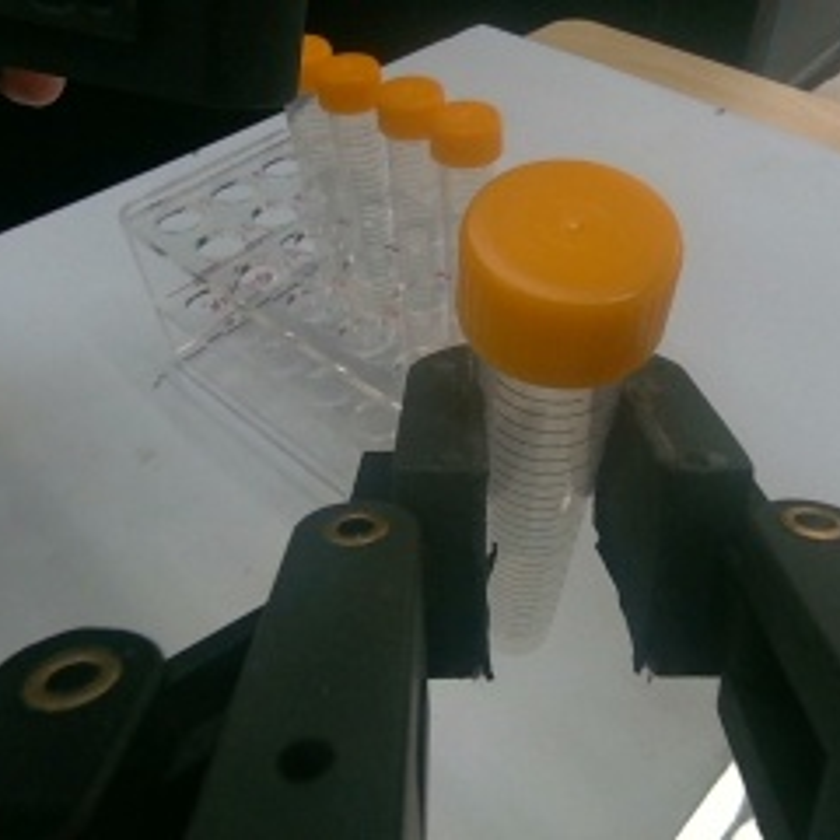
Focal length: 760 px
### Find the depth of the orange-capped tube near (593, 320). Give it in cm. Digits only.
6.8

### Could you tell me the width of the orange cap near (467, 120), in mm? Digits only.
20

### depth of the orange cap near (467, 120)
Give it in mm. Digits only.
212

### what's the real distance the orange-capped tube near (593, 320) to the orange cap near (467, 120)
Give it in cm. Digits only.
16.3

